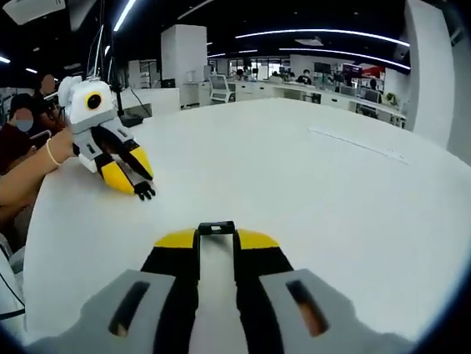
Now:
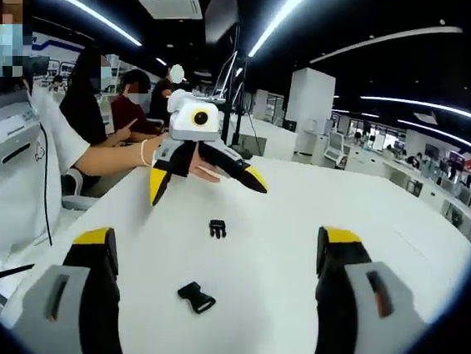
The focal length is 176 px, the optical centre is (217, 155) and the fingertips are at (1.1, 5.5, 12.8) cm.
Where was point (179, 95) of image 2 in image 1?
[68, 83]
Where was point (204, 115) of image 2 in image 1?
[97, 97]
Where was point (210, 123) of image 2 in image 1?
[104, 102]
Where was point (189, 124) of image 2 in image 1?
[85, 112]
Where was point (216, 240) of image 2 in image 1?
[147, 201]
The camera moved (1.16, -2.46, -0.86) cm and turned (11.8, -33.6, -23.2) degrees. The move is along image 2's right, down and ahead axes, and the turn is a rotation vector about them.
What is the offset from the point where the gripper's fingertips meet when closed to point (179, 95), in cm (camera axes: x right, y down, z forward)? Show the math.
In image 1: (68, 83)
Lens distortion: too large to triangulate
Depth by eye ≈ 27.8 cm
Right of the camera ≈ -6.4 cm
Down from the camera ≈ -9.9 cm
Offset = (right, down, depth) − fingertips = (-6.4, -9.9, 27.8) − (1.1, 5.5, 12.8) = (-7.5, -15.4, 15.0) cm
Is that point where the fingertips would close? no
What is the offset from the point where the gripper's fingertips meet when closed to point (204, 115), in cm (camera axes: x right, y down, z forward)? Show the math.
In image 1: (97, 97)
Lens distortion: too large to triangulate
Depth by eye ≈ 27.0 cm
Right of the camera = (x − centre x) × depth / focal length = (204 − 217) × 27.0 / 176 = -2.0 cm
Down from the camera = (y − centre y) × depth / focal length = (115 − 155) × 27.0 / 176 = -6.1 cm
Offset = (right, down, depth) − fingertips = (-2.0, -6.1, 27.0) − (1.1, 5.5, 12.8) = (-3.1, -11.6, 14.2) cm
Is that point where the fingertips would close? no
